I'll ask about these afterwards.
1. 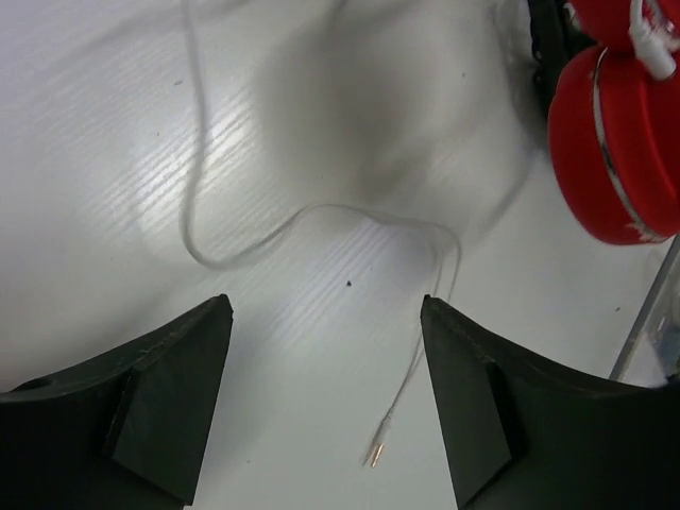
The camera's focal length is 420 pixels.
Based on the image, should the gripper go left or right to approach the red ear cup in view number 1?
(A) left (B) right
B
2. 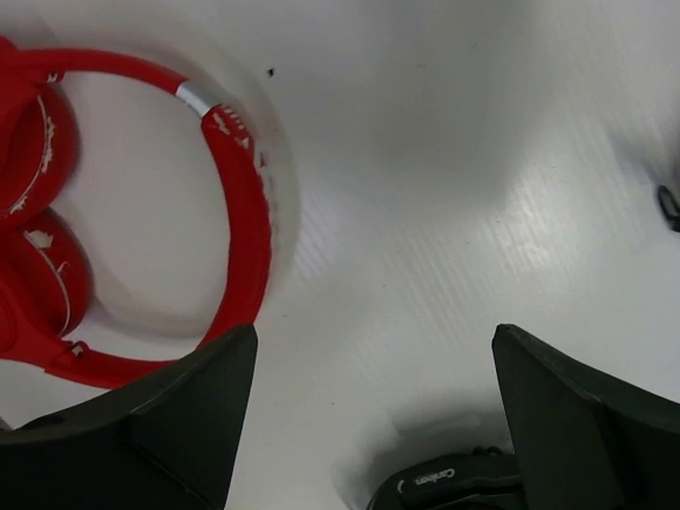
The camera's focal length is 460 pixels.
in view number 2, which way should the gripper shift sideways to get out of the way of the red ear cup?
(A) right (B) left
A
